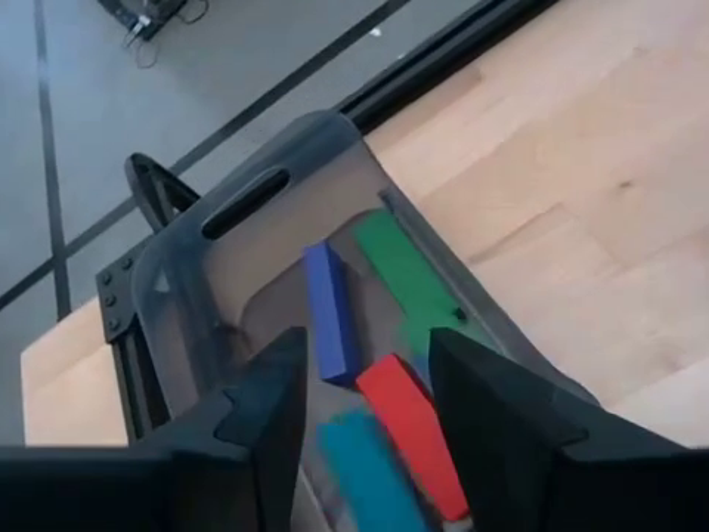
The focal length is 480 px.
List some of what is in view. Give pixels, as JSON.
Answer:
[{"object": "clear bin", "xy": [272, 192]}]

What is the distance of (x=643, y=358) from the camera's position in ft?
0.71

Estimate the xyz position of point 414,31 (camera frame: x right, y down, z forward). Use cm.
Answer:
(18.5, -73.4, 152.0)

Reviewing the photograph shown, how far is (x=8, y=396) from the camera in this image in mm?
1645

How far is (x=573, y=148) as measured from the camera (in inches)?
10.37

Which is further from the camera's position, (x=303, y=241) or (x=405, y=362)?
(x=303, y=241)

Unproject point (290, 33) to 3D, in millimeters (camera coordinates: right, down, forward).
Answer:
(-241, -862, 1763)

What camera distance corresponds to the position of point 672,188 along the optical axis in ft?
0.78

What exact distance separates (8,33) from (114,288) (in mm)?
3455

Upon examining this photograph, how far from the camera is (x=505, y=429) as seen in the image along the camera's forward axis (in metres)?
0.07

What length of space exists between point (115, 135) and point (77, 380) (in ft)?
6.35

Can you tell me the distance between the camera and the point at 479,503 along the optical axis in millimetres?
81

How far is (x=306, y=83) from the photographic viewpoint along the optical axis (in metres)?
1.63

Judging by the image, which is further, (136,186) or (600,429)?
(136,186)

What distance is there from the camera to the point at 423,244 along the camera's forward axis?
0.25 metres

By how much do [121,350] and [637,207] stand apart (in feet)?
1.03

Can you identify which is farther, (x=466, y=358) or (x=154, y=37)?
(x=154, y=37)

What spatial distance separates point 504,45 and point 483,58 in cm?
1.4
